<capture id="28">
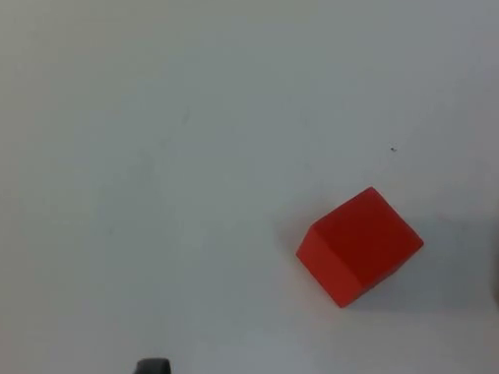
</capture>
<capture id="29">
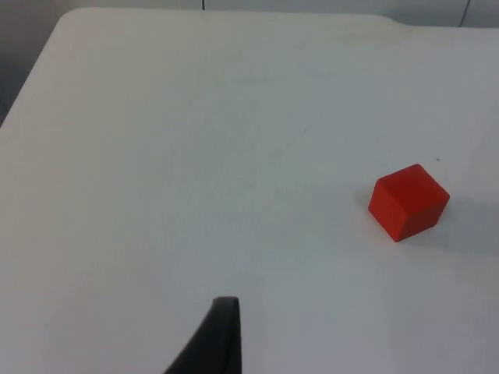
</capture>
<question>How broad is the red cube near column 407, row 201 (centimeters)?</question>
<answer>7</answer>
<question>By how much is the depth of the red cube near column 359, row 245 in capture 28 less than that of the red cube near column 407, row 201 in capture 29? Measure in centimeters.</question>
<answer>8</answer>
